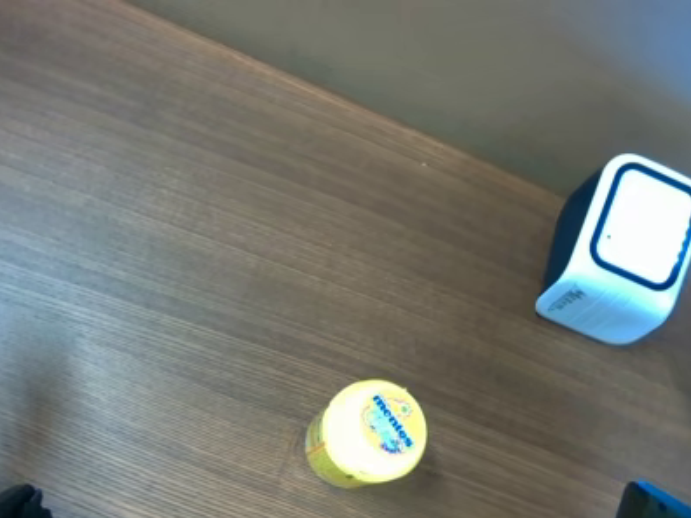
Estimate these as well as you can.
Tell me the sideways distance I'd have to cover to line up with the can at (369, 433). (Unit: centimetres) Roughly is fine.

2 to the right

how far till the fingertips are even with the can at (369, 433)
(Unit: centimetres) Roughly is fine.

17

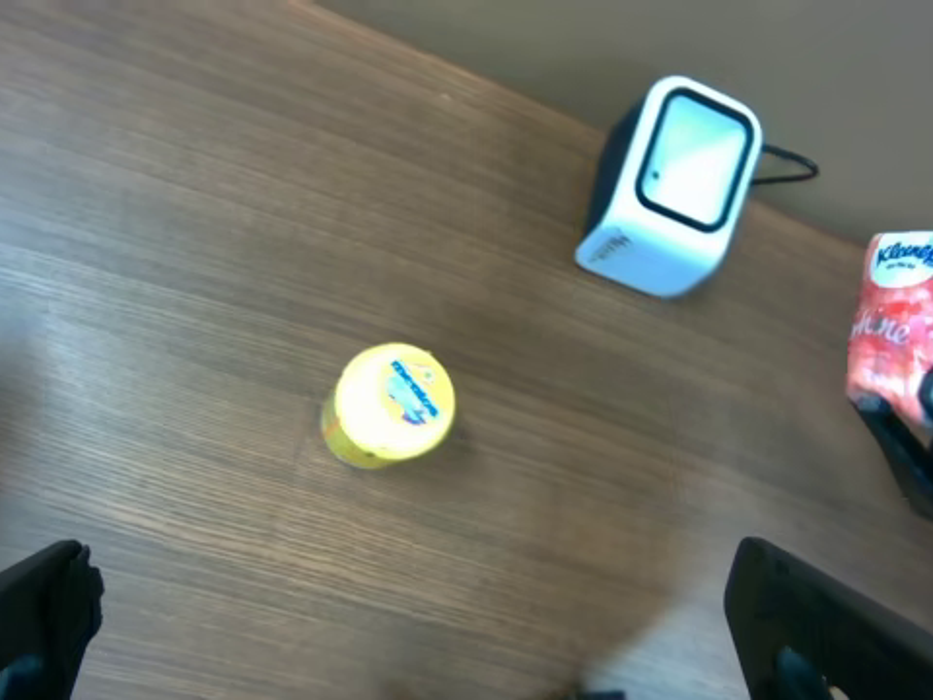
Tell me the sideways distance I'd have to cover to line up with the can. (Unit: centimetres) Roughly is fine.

1 to the left

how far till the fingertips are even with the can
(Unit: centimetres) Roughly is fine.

18

